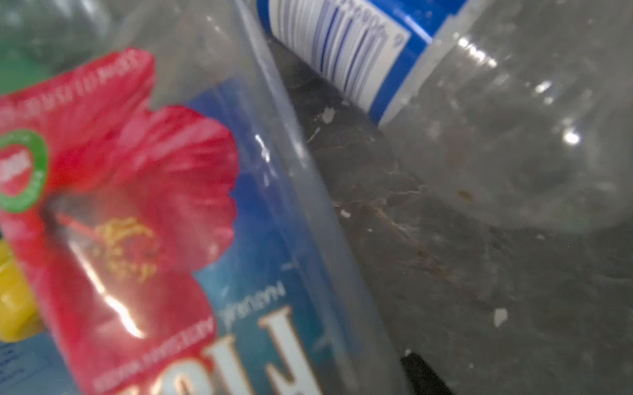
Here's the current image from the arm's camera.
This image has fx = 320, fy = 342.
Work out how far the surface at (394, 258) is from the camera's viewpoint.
About 114 mm.
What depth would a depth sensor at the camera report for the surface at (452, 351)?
About 114 mm.
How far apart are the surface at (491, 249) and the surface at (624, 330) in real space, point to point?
About 47 mm.
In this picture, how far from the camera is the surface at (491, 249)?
About 114 mm.
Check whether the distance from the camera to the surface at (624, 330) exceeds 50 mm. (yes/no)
Yes.
